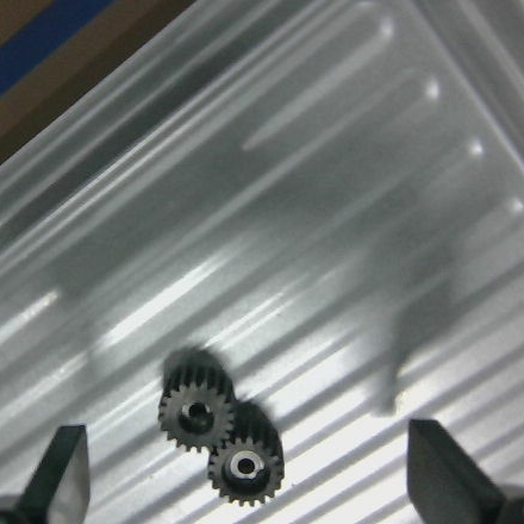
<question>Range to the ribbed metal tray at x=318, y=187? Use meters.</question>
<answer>0.151m.</answer>
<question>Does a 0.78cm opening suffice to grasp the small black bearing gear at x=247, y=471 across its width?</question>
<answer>No.</answer>
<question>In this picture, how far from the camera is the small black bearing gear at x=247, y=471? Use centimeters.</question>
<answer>15.6cm.</answer>
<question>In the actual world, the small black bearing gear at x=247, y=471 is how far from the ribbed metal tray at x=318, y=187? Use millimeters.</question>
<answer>82mm.</answer>
